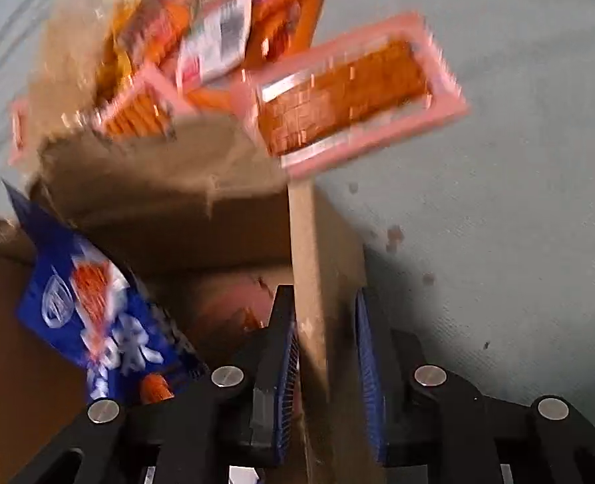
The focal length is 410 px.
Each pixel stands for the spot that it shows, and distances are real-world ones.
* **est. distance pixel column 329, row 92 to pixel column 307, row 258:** 13.5 centimeters.
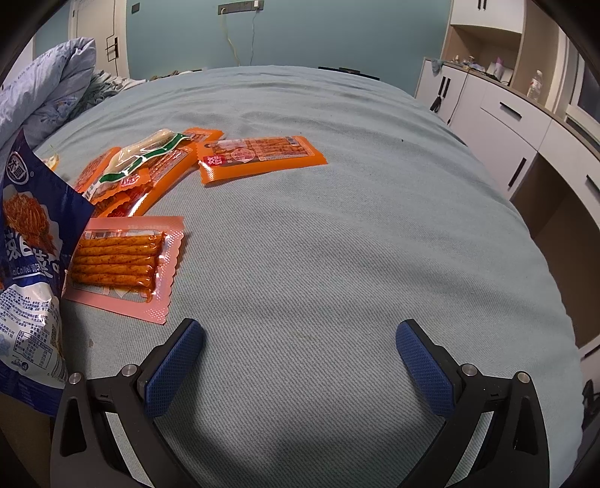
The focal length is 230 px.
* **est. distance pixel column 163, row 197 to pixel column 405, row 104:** 57.5 centimeters.
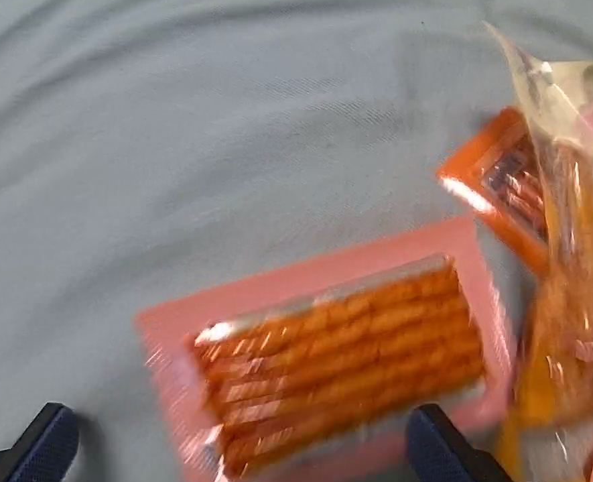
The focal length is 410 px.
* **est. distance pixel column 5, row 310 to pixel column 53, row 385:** 3.4 centimeters.
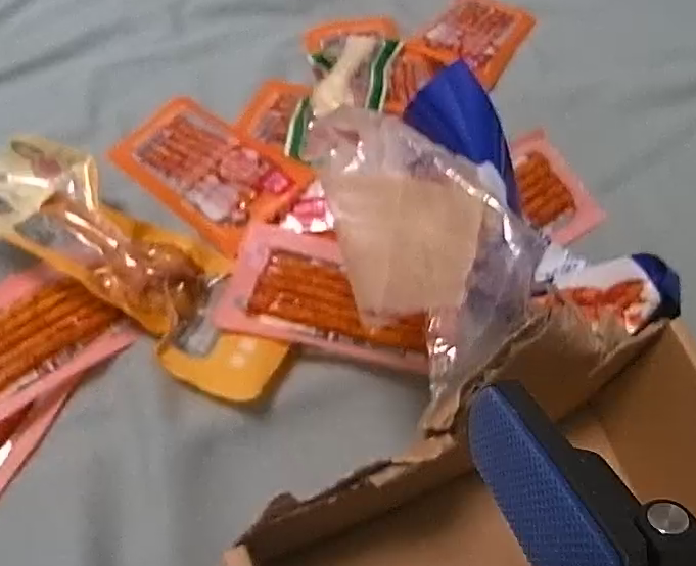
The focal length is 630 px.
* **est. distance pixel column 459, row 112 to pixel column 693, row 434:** 15.1 centimeters.
